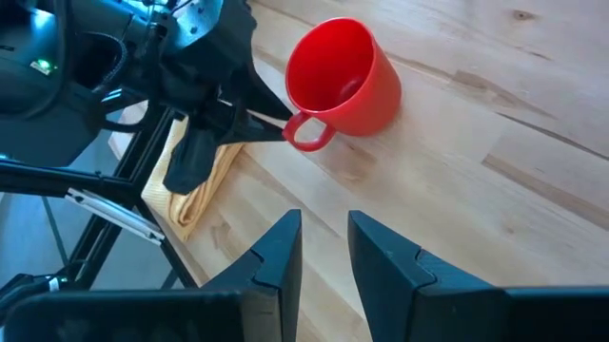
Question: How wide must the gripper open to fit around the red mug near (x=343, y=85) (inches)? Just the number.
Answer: 3.6

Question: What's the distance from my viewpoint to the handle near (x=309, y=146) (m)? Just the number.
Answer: 0.331

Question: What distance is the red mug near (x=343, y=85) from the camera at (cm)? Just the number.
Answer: 33.2

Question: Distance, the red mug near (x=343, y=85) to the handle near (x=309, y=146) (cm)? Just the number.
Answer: 7.5

